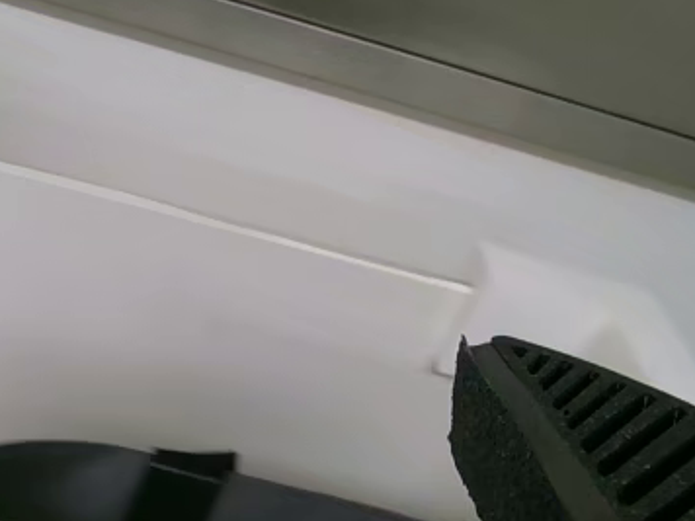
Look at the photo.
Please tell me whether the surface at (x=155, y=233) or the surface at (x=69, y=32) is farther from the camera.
surface at (x=69, y=32)
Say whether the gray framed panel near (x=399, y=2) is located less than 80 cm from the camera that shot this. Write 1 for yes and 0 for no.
1
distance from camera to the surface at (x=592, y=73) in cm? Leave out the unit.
49.9
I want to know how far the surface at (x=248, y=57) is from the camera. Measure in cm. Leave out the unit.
47.7
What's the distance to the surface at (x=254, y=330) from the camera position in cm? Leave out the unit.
39.8
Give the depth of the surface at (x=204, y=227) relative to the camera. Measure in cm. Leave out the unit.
36.2
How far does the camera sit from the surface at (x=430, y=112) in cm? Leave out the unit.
50.4
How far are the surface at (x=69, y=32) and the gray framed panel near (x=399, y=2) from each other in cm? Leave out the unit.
20.0
